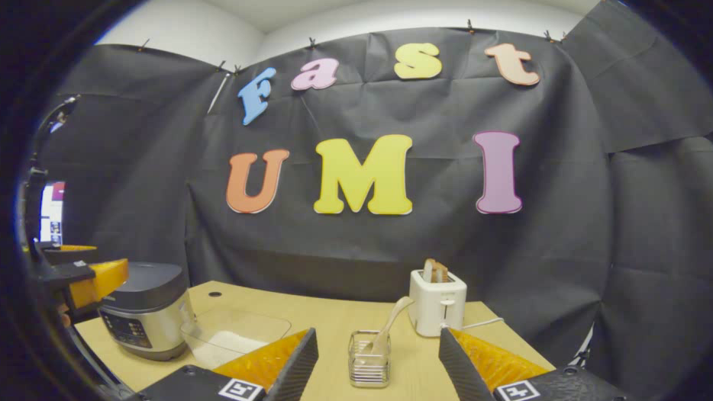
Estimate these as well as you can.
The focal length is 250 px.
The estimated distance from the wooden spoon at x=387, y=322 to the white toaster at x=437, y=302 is 17.4 centimeters.
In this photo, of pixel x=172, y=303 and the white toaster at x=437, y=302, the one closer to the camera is pixel x=172, y=303.
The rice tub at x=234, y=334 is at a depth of 47.6 centimeters.
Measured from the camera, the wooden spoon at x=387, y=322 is 39.8 centimeters away.
